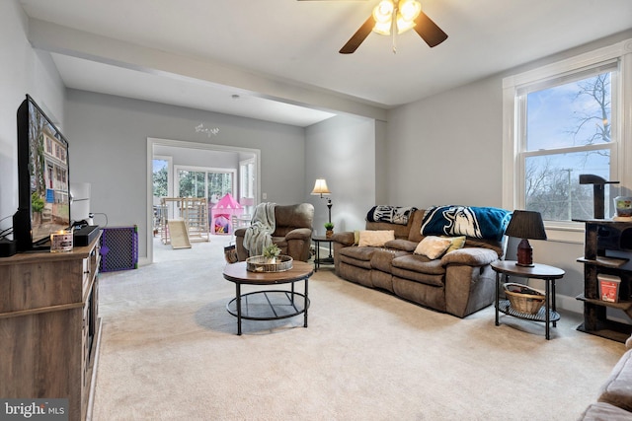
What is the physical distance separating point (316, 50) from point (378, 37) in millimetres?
629

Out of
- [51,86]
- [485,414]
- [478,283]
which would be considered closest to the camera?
[485,414]

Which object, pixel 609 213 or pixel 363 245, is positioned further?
pixel 363 245

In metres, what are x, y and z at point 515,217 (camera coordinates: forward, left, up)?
(2.69, -1.77, -0.06)

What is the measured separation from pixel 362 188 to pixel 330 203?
673 millimetres

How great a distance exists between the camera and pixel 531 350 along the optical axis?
221 centimetres

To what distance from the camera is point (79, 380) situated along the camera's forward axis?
4.47 feet

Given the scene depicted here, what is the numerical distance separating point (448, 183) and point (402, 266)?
162cm

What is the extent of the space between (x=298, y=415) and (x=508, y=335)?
73.7 inches

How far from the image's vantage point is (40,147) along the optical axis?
1.52 metres

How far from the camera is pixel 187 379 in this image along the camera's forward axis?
1854 mm

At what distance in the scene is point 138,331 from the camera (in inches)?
98.6

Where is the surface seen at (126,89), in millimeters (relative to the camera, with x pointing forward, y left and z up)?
(4395, 2730, 1754)

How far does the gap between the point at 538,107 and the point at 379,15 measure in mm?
2346

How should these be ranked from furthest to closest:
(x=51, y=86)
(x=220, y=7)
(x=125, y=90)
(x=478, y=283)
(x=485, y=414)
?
(x=125, y=90) > (x=51, y=86) > (x=478, y=283) > (x=220, y=7) > (x=485, y=414)

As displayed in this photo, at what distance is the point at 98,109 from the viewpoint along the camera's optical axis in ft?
15.0

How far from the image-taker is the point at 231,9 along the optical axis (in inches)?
95.0

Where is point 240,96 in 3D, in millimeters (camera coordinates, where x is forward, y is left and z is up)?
(4617, 1146, 1738)

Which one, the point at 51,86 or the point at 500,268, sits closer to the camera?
the point at 500,268

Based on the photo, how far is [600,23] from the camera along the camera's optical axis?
8.41 feet

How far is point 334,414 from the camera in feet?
5.07

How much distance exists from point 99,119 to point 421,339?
5.22m
